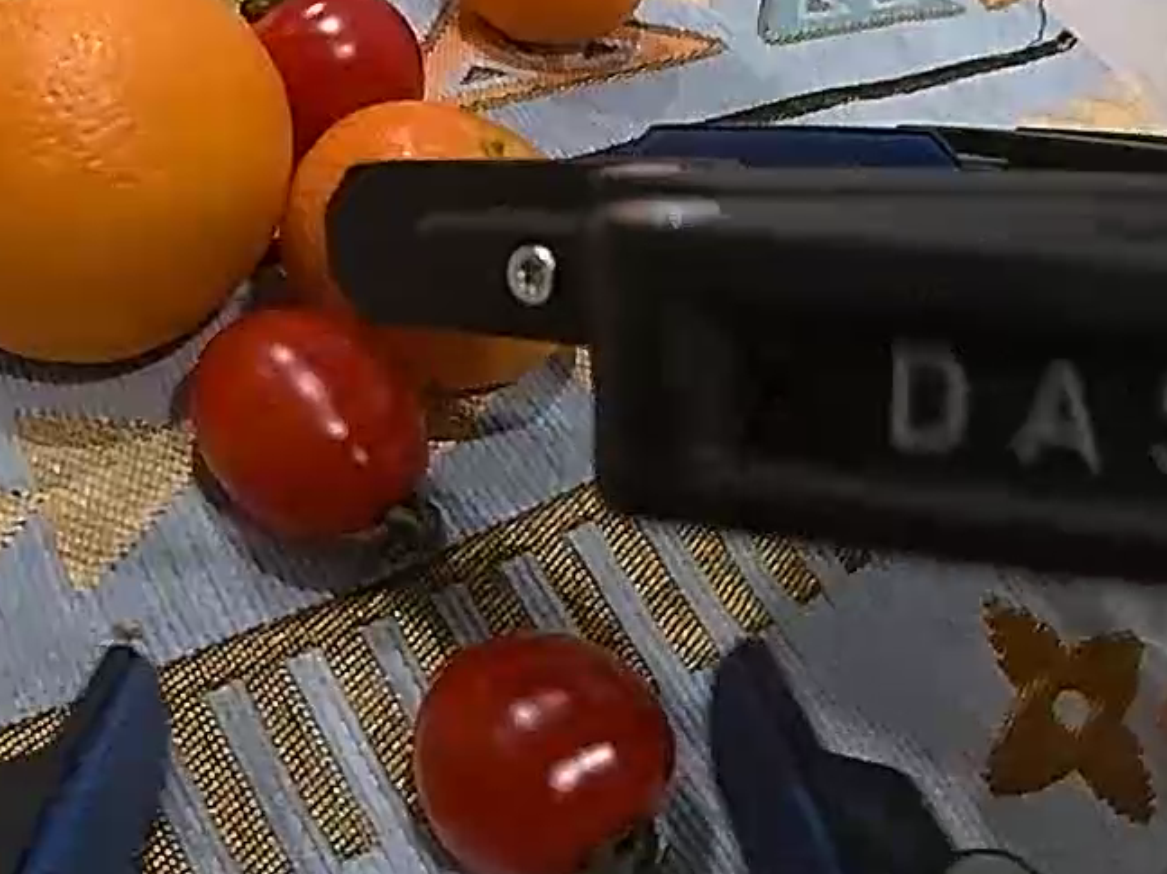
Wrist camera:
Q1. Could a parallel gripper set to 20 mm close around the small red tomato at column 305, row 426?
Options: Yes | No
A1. No

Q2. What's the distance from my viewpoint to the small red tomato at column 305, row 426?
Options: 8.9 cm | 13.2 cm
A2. 13.2 cm

